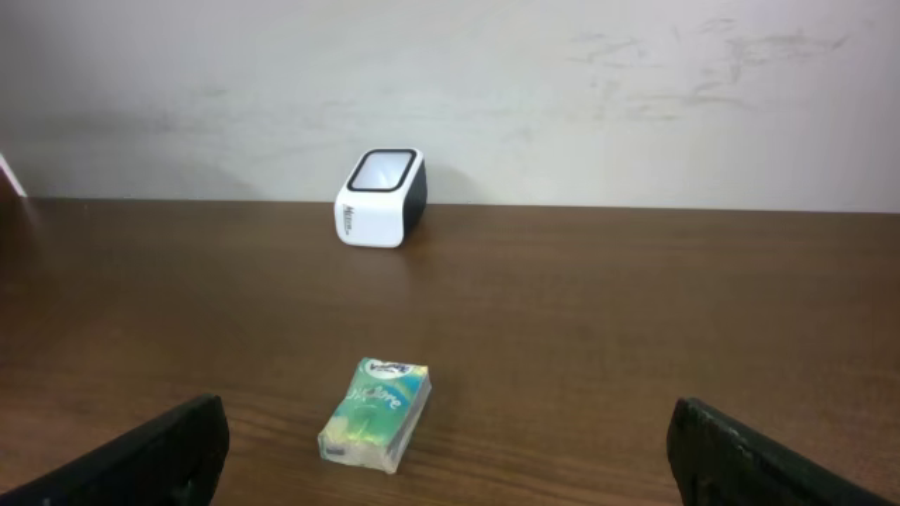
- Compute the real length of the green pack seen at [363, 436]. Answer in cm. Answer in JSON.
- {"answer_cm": 7.0}
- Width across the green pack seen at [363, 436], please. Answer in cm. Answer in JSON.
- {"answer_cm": 5.0}
